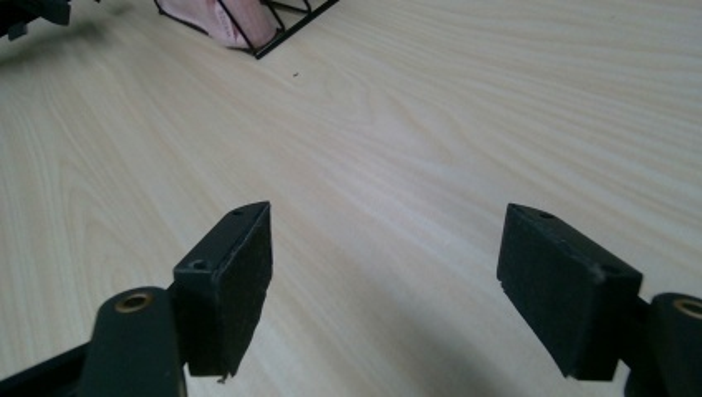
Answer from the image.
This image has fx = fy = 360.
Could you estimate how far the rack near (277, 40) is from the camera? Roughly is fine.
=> Approximately 0.29 m
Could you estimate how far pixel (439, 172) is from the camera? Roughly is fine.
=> Approximately 0.18 m
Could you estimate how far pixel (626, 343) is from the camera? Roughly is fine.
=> Approximately 0.06 m
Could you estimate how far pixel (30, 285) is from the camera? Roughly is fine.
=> Approximately 0.21 m
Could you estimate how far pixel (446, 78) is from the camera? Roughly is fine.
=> Approximately 0.22 m
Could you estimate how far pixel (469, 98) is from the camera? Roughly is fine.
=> Approximately 0.21 m
